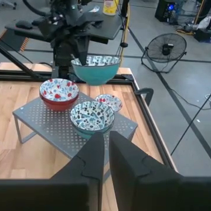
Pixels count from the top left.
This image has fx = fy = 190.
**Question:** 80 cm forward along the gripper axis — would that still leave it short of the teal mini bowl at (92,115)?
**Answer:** No.

